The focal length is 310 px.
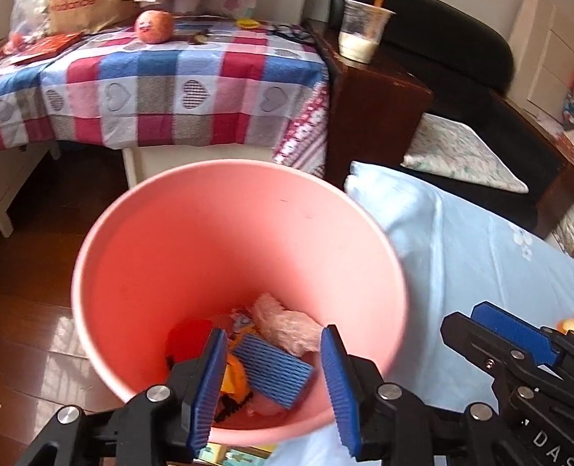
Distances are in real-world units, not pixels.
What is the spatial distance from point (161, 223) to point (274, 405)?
22.2cm

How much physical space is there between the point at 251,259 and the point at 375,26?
0.488m

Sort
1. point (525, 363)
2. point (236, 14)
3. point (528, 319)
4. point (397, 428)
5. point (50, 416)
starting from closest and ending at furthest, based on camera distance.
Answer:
point (397, 428)
point (525, 363)
point (528, 319)
point (50, 416)
point (236, 14)

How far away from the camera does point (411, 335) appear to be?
0.718 feet

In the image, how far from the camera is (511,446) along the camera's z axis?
47mm

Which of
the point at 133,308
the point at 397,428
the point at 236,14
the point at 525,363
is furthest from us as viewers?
the point at 236,14

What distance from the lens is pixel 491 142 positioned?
0.949m

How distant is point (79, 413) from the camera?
5.8 centimetres

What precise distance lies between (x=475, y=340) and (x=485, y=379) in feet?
0.459

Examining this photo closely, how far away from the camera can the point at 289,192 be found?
0.283 m

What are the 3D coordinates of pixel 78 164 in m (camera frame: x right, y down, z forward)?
(-0.795, -0.279, 0.984)

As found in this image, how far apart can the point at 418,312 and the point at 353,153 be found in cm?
42.2

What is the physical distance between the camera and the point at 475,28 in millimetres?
831

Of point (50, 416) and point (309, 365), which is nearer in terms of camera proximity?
point (309, 365)

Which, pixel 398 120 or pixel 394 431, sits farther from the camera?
pixel 398 120

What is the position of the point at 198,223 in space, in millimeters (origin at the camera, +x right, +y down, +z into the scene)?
(-83, -9, 283)

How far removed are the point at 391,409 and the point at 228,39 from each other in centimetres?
70.7

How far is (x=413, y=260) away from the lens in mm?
270

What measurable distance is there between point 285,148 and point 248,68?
17.0cm

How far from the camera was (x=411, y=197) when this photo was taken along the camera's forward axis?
31.9 cm

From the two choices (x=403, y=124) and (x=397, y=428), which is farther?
(x=403, y=124)

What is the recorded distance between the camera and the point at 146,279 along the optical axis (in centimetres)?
25.6

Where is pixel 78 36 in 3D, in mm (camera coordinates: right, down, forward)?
(-515, -515, 534)
